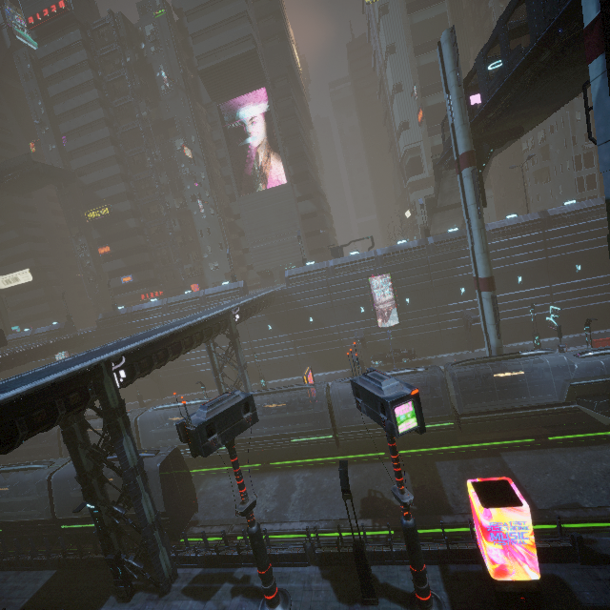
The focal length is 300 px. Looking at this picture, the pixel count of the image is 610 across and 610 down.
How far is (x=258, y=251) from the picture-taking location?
165 ft

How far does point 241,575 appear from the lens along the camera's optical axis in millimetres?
14938

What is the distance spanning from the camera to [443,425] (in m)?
20.6

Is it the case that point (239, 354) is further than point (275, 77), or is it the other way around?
point (275, 77)

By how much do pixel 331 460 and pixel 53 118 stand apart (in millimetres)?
72287

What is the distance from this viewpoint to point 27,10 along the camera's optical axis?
4953 cm

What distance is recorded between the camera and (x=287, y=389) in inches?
922

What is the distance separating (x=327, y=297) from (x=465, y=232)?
1761cm

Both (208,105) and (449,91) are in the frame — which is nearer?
(449,91)

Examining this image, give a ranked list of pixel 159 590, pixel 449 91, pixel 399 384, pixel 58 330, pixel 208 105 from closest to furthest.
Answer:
pixel 399 384
pixel 159 590
pixel 449 91
pixel 58 330
pixel 208 105

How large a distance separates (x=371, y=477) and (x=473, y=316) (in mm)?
20374

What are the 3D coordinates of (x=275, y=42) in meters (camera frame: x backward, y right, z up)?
(-48.12, -4.59, 41.43)

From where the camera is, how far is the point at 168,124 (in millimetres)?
52781

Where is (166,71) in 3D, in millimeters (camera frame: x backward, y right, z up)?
(-50000, -22734, 38203)

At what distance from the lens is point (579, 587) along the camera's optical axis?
11.4m

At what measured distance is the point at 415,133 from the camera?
168 ft

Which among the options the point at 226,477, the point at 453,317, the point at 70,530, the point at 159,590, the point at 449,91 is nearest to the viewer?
the point at 159,590

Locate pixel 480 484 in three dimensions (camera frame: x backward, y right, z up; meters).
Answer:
(-11.62, 6.70, -6.84)

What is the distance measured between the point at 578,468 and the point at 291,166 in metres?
49.3

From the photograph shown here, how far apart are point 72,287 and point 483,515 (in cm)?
7953

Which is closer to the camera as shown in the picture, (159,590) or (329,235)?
(159,590)

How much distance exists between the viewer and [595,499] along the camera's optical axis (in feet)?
51.7

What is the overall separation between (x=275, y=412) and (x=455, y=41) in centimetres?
2834
